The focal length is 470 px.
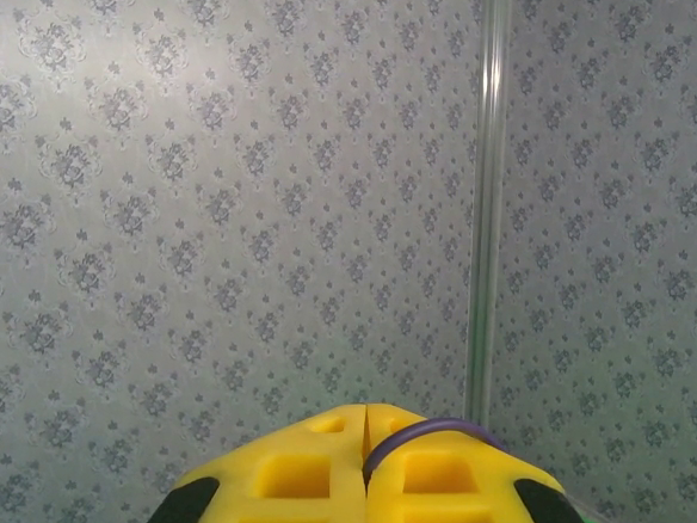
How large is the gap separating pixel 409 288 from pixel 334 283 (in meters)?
0.176

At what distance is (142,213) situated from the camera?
1.971ft

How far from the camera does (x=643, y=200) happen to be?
2.351 ft

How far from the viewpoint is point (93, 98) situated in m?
0.546

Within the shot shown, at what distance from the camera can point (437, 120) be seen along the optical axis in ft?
2.802

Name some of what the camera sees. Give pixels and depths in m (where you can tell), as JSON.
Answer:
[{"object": "thin dark cable", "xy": [431, 429]}, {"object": "metal corner post", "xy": [487, 207], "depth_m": 0.941}]

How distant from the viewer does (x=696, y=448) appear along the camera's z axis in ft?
2.339

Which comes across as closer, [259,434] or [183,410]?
[183,410]

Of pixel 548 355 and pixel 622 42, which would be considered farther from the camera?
pixel 548 355

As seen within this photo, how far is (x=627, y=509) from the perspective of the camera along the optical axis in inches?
32.32

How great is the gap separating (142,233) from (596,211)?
2.330 ft

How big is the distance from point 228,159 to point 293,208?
0.405ft

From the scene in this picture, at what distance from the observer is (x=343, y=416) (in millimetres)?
83

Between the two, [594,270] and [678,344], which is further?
[594,270]

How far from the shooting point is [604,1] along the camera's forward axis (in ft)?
2.329

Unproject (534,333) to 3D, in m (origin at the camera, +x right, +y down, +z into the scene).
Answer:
(0.370, 0.144, 0.926)

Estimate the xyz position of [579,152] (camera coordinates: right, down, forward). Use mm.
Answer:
(396, -187, 788)

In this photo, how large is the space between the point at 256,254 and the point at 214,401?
23.0 cm
